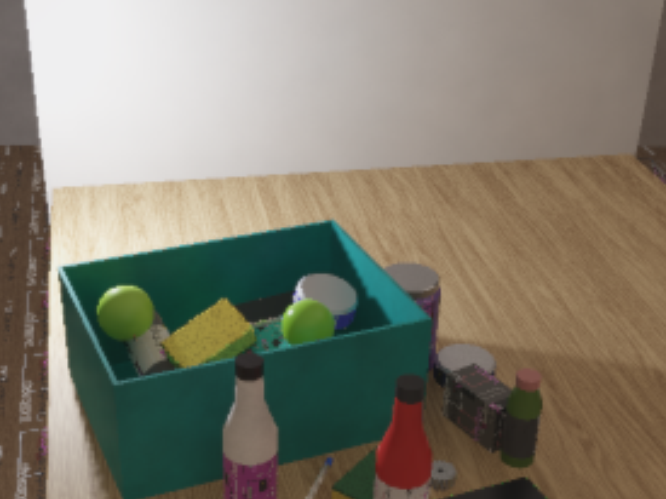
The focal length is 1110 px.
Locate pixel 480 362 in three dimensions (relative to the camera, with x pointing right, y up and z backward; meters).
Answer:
(0.204, -0.156, -1.535)

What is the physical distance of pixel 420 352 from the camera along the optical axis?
1.386 meters

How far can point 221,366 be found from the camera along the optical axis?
127.1 centimetres

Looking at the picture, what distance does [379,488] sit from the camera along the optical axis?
118.1 cm

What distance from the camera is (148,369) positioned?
139.3 centimetres

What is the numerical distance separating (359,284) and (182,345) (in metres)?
0.297

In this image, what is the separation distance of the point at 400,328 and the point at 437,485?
7.71 inches

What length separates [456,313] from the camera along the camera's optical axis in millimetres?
1720

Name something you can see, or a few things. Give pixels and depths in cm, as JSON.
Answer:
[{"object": "bottle", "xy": [403, 480], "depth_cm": 115.7}, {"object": "sponge", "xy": [209, 337], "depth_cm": 136.6}, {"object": "can", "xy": [330, 296], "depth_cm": 148.2}]

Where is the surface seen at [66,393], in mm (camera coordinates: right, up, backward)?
(-363, -196, -1496)

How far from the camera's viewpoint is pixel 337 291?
1.494 m

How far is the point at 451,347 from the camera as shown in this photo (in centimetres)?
156.6

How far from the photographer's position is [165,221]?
6.487 ft
